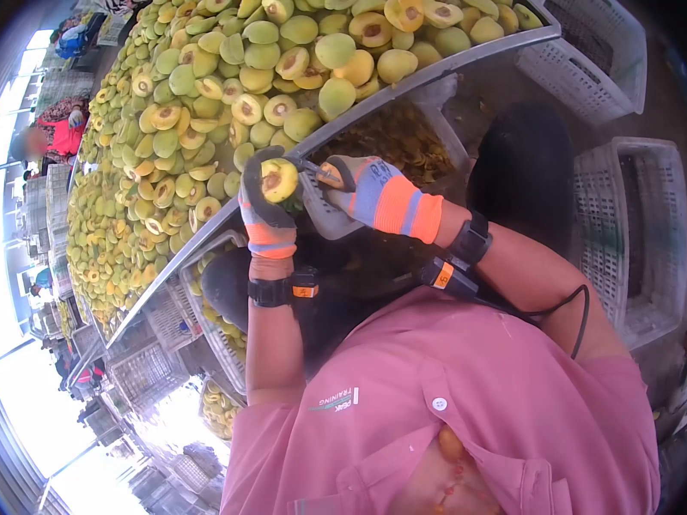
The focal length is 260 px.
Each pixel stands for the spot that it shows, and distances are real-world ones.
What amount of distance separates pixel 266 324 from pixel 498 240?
30.4 cm

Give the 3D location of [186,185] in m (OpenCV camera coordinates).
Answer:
(-0.357, -0.169, 0.510)

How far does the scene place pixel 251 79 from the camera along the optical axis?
0.35 metres

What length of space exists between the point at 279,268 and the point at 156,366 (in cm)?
197.3

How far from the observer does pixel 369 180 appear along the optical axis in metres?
0.27

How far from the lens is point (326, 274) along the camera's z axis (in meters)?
0.87

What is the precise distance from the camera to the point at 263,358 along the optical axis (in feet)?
1.09

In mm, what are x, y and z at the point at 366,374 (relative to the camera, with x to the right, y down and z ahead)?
(20, 104, 219)

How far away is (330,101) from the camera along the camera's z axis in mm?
314

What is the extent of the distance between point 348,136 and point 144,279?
0.73m

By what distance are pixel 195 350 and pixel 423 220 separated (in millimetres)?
1695

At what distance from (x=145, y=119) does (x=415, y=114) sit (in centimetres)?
61.8

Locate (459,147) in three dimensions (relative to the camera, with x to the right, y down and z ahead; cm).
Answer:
(22.4, -21.5, 44.7)

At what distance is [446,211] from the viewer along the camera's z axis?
265 millimetres

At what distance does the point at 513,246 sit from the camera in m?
0.25

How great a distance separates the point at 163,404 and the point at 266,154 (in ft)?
9.93

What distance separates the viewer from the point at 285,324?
0.35m

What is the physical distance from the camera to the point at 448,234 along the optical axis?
26.1 cm
